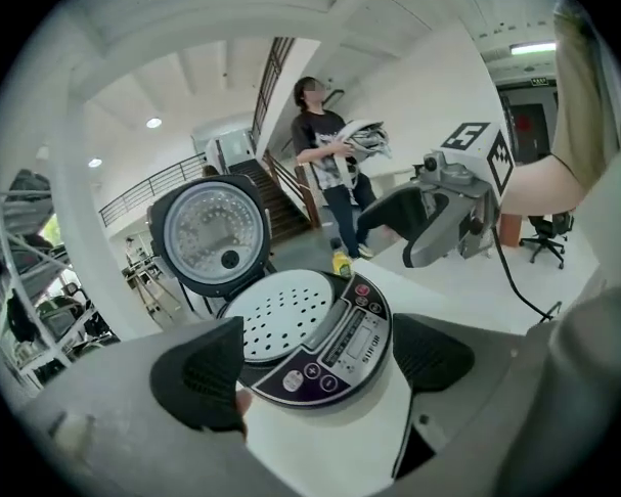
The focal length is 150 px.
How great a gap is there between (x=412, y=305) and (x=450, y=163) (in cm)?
38.0

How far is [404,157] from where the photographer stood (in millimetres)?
2024

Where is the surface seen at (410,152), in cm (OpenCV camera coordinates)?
(155.7, -148.7, 188.9)

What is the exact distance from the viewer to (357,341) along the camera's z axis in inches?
6.02

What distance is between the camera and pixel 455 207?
0.358ft

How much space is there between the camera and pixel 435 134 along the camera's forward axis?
4.665ft

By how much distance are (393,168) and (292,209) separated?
94.43 inches

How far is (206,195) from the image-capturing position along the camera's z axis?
11.91 inches

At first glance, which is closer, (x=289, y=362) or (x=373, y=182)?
(x=289, y=362)

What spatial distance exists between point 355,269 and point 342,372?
53.8cm

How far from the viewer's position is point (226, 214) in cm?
35.2

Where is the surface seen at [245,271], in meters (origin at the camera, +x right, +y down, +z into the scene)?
(-0.170, 0.061, 0.384)

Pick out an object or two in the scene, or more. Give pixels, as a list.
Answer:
- standing person (329, 149)
- cooker (314, 333)

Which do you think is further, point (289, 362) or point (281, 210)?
point (281, 210)

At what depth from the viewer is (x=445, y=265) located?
4.430 feet

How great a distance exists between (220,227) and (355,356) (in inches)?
15.09

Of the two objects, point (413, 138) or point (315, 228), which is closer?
point (413, 138)

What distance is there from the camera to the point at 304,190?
287.0 cm
